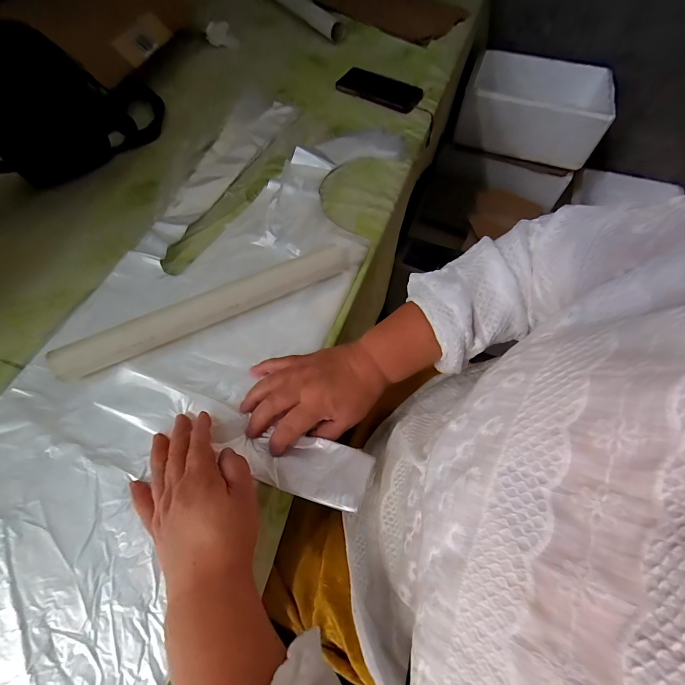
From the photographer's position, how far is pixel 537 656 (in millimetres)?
150

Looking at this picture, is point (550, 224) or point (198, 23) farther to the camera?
point (198, 23)

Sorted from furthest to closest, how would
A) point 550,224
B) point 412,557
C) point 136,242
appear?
1. point 136,242
2. point 550,224
3. point 412,557

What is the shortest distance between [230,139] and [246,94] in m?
0.113

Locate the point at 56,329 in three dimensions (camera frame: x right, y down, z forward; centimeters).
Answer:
(-36.5, -1.7, 43.1)

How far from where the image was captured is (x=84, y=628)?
296 mm

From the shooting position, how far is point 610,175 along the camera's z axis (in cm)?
129.2

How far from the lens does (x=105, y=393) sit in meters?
0.383

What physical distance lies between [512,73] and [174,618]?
5.129 ft

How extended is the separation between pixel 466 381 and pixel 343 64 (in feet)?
2.381

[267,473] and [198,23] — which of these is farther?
[198,23]

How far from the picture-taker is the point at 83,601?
305mm

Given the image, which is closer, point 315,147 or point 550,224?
point 550,224

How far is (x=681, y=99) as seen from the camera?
1107 millimetres

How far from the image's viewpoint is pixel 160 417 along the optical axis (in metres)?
0.376

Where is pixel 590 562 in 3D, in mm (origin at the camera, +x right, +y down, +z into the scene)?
(116, 103, 158)

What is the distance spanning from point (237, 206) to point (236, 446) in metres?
0.370

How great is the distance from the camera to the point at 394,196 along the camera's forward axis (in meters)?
0.552

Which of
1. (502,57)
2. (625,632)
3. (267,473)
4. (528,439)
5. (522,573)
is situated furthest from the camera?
(502,57)

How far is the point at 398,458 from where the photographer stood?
36.1 centimetres

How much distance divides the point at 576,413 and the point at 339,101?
27.91 inches

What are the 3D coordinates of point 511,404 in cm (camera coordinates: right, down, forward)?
(11.2, 4.1, 22.4)

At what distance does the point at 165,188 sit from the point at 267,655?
0.601 metres
